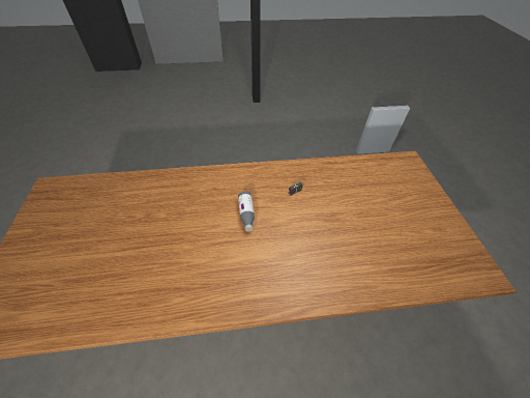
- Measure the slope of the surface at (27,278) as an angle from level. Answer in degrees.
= 0
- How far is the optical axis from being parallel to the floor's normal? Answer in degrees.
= 39
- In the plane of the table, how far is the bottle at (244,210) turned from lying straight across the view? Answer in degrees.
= 82
